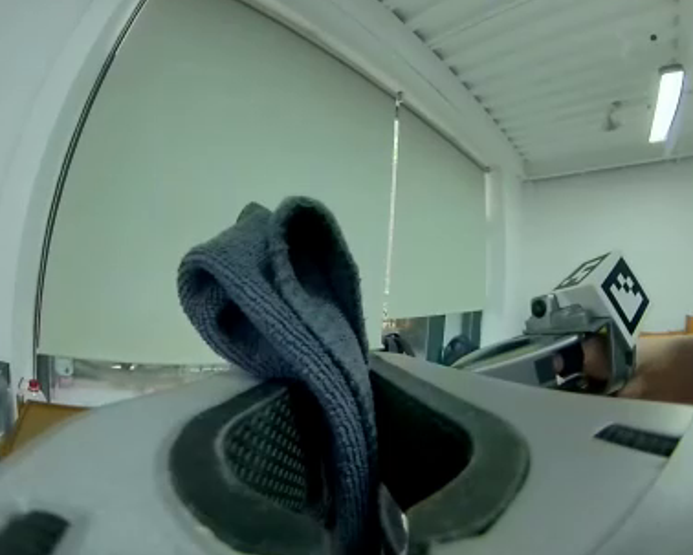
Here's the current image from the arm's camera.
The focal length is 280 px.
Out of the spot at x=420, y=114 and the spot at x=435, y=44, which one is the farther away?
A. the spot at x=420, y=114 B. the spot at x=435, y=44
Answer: A
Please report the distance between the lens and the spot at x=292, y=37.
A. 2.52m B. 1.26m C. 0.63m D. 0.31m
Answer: B
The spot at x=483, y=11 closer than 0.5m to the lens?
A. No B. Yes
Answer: A
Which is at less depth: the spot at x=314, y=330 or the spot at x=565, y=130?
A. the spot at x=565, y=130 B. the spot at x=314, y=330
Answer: B
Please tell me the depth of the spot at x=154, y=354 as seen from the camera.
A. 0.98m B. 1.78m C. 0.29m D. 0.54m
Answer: A
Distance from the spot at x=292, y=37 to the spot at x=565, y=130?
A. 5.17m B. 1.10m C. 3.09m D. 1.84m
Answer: C
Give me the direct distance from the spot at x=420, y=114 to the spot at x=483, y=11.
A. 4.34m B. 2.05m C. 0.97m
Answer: C
